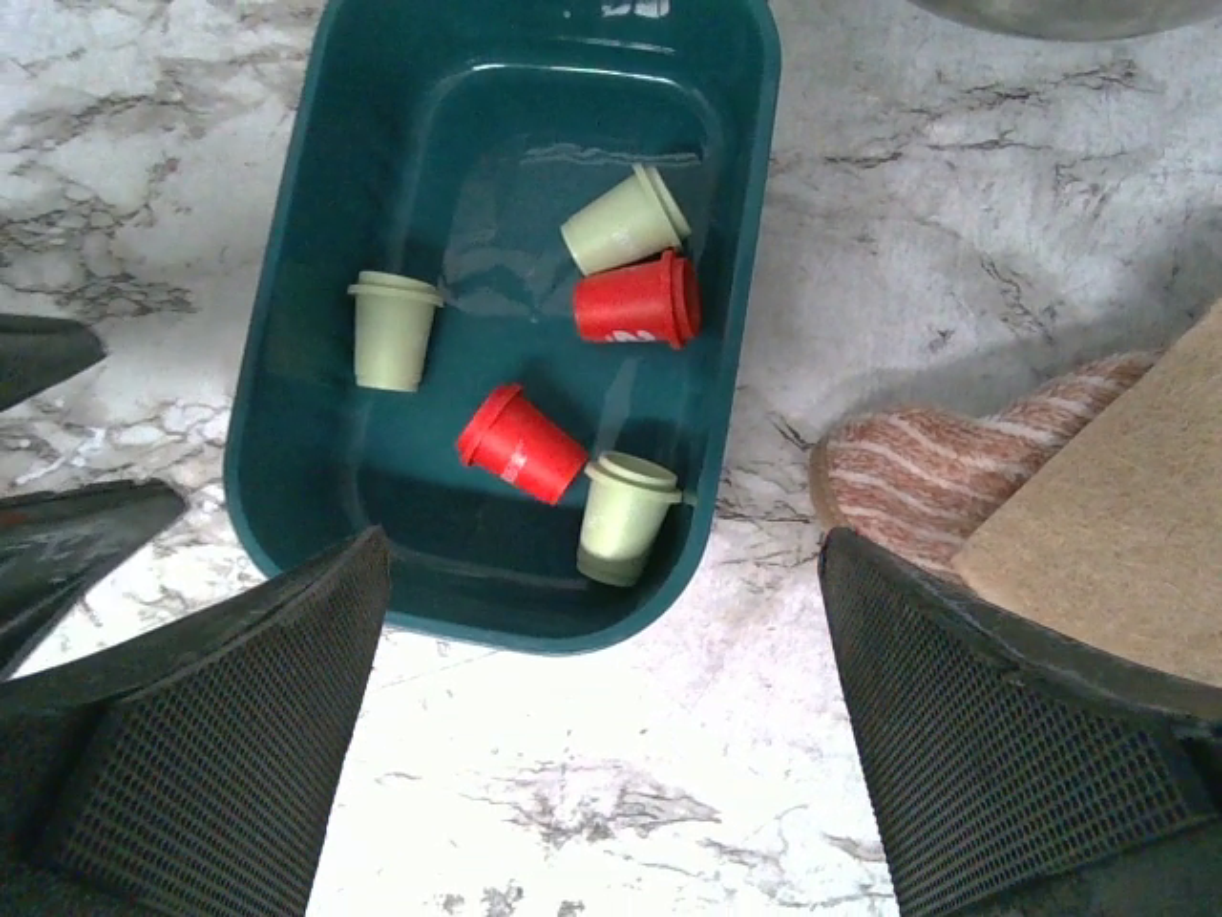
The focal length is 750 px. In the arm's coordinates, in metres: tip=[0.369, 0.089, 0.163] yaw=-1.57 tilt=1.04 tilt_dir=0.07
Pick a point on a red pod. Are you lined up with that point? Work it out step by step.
Red pod: pixel (510, 440)
Spot straight below the gripper: (639, 567)
Error right in the image ≈ -0.046 m
Error up in the image ≈ 0.045 m
Image right, in the arm's axes = (cos(yaw), sin(yaw)) = (cos(-1.57), sin(-1.57)) = (0.001, -1.000)
Image up, in the arm's axes = (-sin(yaw), cos(yaw)) = (1.000, 0.001)
Move = error right · image right + error up · image up = -0.046 · (0.001, -1.000) + 0.045 · (1.000, 0.001) = (0.045, 0.046) m
Goal = tip + move = (0.369, 0.089) + (0.045, 0.046) = (0.414, 0.135) m
Length of the move = √(0.045² + 0.046²) = 0.064 m
Lined up (within 0.02 m)? 0.064 ≥ 0.02, so no
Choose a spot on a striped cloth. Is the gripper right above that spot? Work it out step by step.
Striped cloth: pixel (913, 478)
Spot straight below the gripper: (639, 567)
Error right in the image ≈ 0.097 m
Error up in the image ≈ 0.031 m
Image right, in the arm's axes = (cos(yaw), sin(yaw)) = (cos(-1.57), sin(-1.57)) = (0.001, -1.000)
Image up, in the arm's axes = (-sin(yaw), cos(yaw)) = (1.000, 0.001)
Move = error right · image right + error up · image up = 0.097 · (0.001, -1.000) + 0.031 · (1.000, 0.001) = (0.031, -0.097) m
Goal = tip + move = (0.369, 0.089) + (0.031, -0.097) = (0.400, -0.008) m
Length of the move = √(0.031² + (-0.097)²) = 0.102 m
Lined up (within 0.02 m)? 0.102 ≥ 0.02, so no
